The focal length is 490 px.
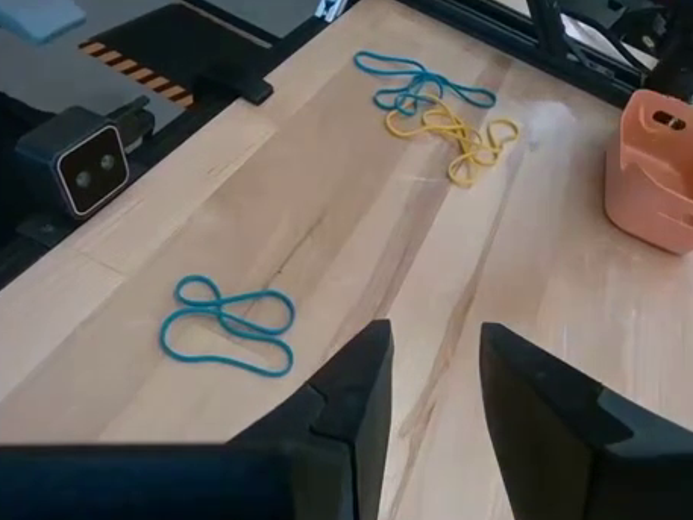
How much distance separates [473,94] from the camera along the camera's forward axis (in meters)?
0.482

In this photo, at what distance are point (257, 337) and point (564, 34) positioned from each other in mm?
472

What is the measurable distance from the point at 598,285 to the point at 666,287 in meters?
0.069

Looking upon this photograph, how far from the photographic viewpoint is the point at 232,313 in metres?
0.288

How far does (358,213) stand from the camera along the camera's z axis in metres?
0.354

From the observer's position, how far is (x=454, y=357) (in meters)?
0.298

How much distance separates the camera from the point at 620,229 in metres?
0.404

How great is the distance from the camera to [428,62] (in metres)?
0.498

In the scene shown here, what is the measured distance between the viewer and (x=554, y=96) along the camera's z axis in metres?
0.516

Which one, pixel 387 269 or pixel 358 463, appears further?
pixel 387 269

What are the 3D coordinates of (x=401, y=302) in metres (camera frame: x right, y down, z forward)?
(0.036, 0.027, 0.315)

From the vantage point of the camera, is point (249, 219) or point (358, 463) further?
point (249, 219)

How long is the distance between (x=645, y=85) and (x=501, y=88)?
0.181 metres

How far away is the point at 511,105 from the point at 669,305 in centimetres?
24.5

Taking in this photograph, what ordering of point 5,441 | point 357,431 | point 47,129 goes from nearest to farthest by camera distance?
point 357,431, point 5,441, point 47,129

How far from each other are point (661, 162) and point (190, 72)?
1.600 metres

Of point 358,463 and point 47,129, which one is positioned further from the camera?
point 47,129

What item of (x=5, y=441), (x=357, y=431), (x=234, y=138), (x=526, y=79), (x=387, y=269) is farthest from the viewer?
(x=526, y=79)

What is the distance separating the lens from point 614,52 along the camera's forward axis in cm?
57.9

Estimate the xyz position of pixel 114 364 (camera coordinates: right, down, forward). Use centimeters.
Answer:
(-11.6, 5.3, 25.8)

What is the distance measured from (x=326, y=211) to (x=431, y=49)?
27.4cm

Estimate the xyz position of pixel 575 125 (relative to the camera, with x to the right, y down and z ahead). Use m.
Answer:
(0.238, -0.141, 0.491)

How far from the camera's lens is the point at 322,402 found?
6.8 cm
